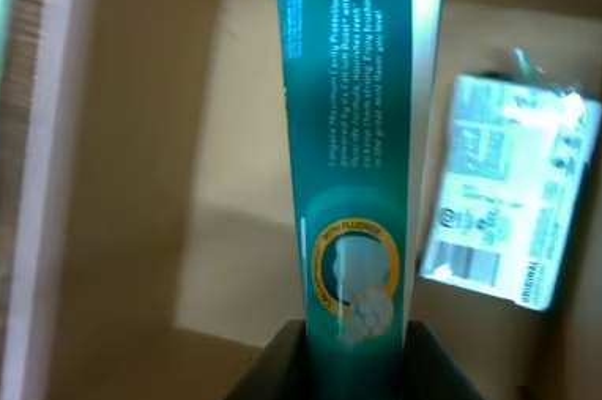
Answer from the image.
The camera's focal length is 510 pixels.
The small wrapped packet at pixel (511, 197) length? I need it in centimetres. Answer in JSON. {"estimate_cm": 8.4}
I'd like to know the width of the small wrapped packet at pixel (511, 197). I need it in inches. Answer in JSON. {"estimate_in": 2.1}
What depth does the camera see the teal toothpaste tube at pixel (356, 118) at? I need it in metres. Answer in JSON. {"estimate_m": 0.071}
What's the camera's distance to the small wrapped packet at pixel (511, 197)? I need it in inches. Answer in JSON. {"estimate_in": 7.8}
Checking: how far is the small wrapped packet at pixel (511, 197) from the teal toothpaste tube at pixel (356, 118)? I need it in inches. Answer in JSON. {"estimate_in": 5.6}
